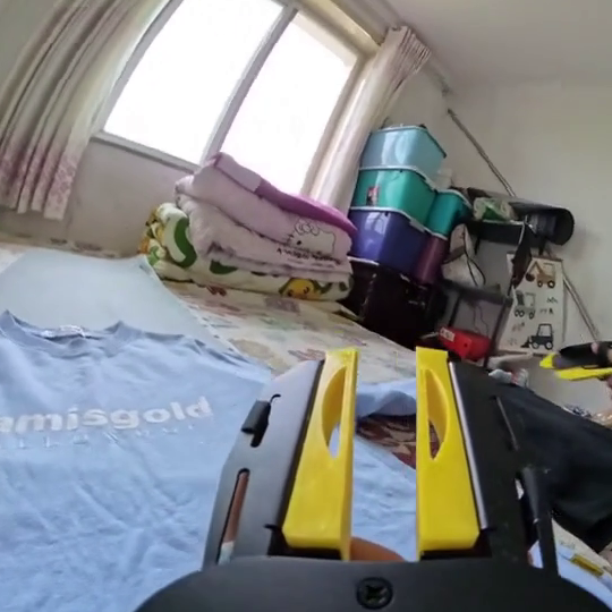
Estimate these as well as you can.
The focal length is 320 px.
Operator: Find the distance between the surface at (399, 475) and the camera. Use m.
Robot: around 0.33 metres
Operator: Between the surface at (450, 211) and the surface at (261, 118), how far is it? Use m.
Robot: around 1.47 metres
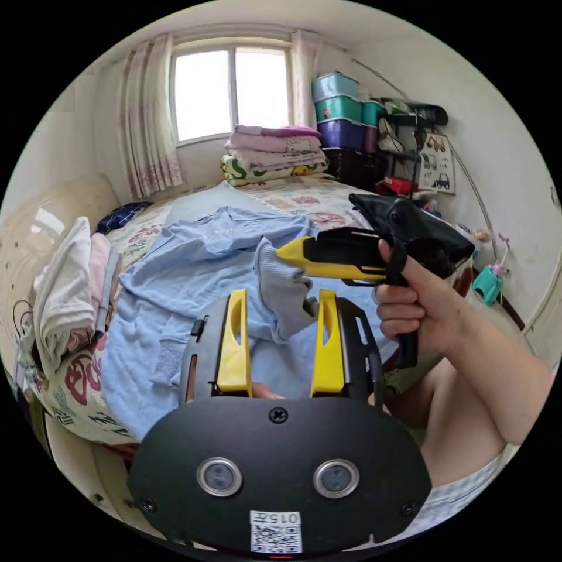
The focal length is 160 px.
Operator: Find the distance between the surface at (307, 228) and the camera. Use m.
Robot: around 0.44 metres
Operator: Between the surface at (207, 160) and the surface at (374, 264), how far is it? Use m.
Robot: around 2.10 metres
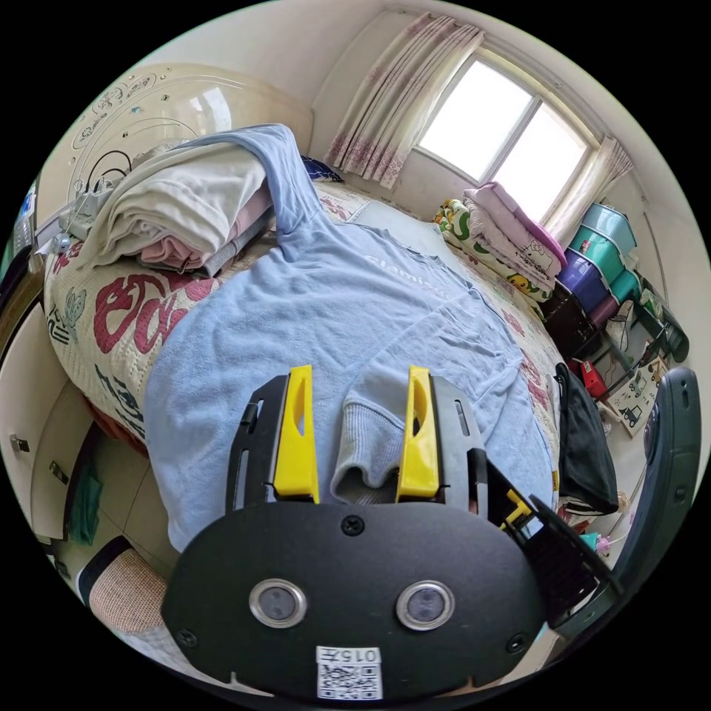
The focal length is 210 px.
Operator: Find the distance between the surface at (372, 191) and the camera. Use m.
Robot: around 1.46 metres
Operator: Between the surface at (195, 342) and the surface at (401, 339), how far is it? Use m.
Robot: around 0.24 metres
